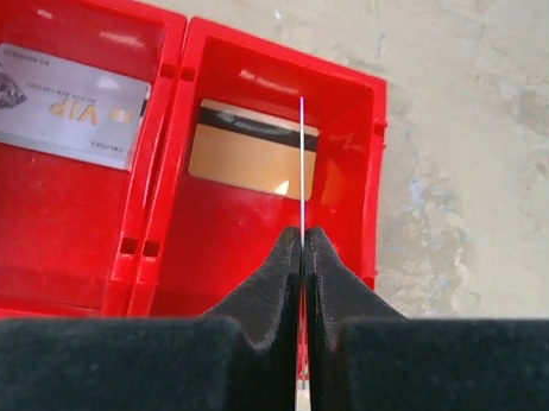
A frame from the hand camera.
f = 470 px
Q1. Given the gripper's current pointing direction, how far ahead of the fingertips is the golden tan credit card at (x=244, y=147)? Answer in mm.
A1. 136 millimeters

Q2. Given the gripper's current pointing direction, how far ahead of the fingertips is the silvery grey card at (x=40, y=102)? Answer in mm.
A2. 129 millimeters

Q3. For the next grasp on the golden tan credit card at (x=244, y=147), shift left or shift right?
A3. left

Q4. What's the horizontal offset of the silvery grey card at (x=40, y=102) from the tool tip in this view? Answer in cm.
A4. 16 centimeters to the left

